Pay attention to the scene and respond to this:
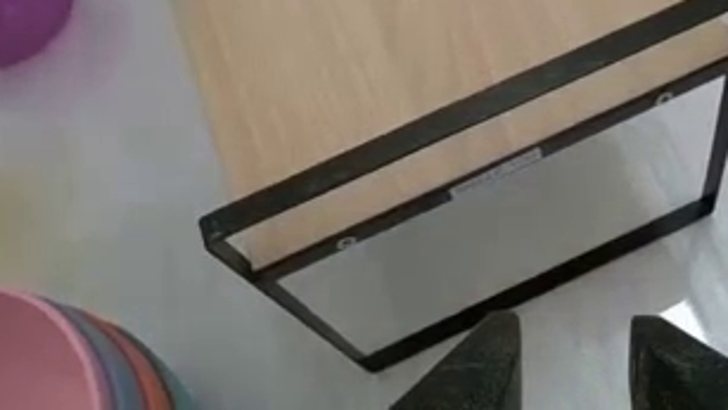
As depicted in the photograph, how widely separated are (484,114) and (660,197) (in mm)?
191

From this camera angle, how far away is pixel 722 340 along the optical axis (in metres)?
0.361

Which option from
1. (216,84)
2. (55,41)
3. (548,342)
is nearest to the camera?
(216,84)

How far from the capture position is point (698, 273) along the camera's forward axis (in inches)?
14.96

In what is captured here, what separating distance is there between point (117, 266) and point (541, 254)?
0.840 feet

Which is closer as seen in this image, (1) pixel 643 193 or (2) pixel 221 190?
(1) pixel 643 193

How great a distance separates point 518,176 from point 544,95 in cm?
18.4

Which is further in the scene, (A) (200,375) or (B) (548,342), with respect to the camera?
(A) (200,375)

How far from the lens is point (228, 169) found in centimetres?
29.2

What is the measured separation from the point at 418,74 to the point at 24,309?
200 mm

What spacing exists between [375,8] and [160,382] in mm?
199

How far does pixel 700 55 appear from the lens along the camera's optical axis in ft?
0.849

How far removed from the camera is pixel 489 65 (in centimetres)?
28.4

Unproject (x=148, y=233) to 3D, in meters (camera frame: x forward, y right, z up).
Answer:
(0.497, -0.128, -0.017)

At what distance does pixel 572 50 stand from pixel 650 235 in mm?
180

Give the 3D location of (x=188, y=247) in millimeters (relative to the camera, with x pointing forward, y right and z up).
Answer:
(484, -101, -25)

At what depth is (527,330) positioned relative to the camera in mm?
397

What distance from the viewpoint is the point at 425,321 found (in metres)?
0.415

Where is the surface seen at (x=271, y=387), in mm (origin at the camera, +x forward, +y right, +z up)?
(429, -48, -99)

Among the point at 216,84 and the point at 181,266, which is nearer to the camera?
the point at 216,84

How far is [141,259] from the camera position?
491 millimetres

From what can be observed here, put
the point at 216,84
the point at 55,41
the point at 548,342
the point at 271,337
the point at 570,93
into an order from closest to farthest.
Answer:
the point at 570,93 → the point at 216,84 → the point at 548,342 → the point at 271,337 → the point at 55,41

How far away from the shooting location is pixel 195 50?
32.4cm
